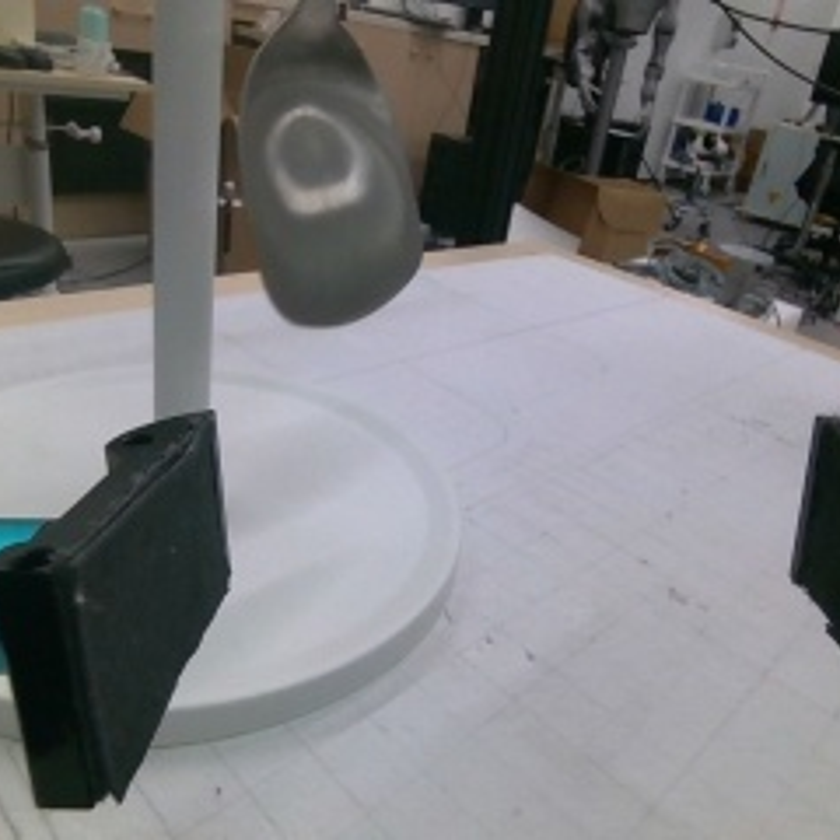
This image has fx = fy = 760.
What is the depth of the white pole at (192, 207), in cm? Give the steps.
Physical size ≈ 1.7 cm
Endpoints: (155, 207), (214, 208)
Apparent size = √((214 − 155)² + (208 − 207)²) = 59 px
Depth = focal length × physical size ÷ apparent size = 760 × 1.7 ÷ 59 = 21.9 cm
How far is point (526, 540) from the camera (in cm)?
30.5
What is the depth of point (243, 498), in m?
0.284
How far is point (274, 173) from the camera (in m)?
0.214
